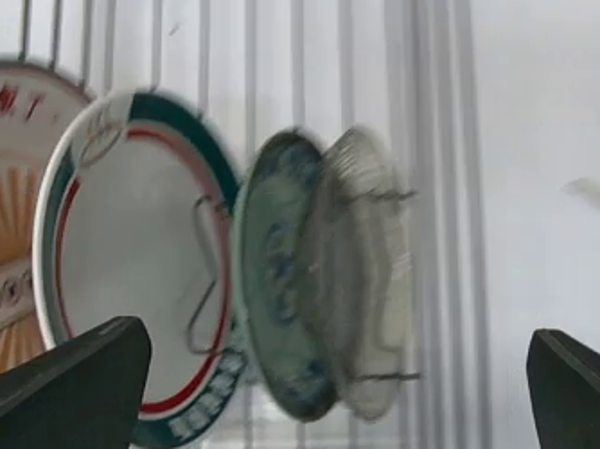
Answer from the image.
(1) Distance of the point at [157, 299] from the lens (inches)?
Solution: Close to 14 inches.
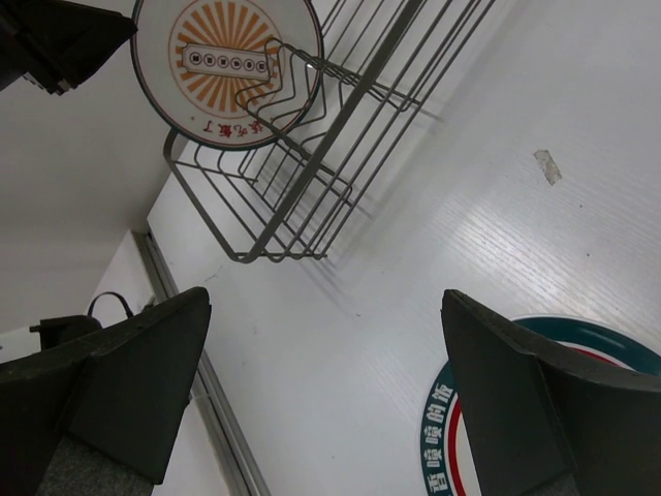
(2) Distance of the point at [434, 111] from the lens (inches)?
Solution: Close to 15 inches.
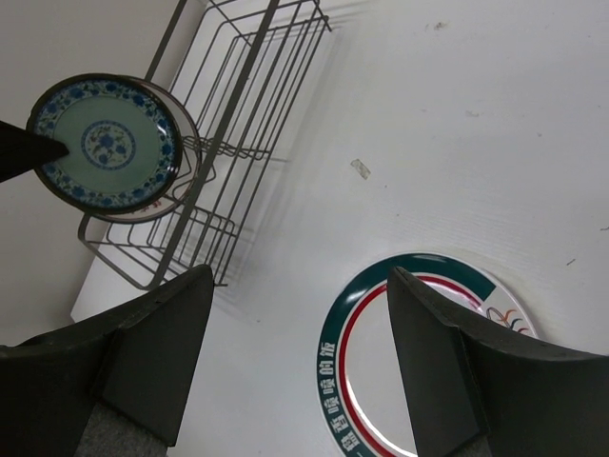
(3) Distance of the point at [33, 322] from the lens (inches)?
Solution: Close to 28 inches.
